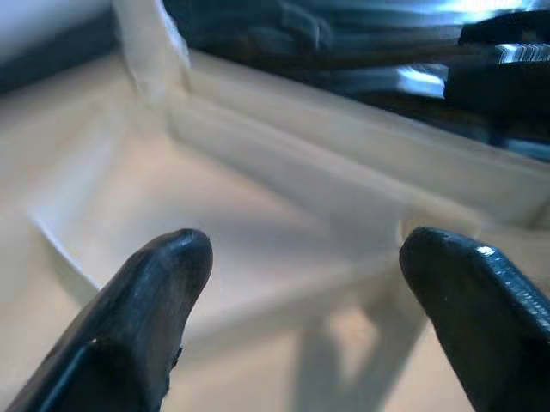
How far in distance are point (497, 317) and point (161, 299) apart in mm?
63

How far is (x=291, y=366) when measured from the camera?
0.398 ft

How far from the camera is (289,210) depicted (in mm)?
168

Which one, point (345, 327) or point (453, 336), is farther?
point (345, 327)

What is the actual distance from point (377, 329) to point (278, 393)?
0.042 m

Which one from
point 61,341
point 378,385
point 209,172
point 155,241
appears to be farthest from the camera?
point 209,172

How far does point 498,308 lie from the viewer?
63 mm

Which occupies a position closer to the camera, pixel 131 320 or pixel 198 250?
pixel 131 320

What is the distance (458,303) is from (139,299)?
0.065m

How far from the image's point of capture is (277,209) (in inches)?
6.71

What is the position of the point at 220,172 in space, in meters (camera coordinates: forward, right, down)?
(0.196, -0.033, -0.020)

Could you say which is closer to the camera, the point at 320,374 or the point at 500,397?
the point at 500,397

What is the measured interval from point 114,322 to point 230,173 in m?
0.140

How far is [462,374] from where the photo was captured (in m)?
0.074

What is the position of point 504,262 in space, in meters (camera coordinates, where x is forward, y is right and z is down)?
(0.069, 0.045, 0.011)

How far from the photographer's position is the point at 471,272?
0.231 feet

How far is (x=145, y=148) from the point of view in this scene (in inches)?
8.55

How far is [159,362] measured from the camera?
6.9 centimetres

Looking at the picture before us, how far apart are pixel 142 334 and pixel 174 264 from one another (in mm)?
19

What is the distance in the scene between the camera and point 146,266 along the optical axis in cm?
7.0

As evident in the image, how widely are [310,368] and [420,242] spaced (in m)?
0.060

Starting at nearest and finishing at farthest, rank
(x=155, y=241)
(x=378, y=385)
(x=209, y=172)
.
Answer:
(x=155, y=241), (x=378, y=385), (x=209, y=172)

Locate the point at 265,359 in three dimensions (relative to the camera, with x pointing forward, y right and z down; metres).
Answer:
(0.123, -0.004, 0.053)
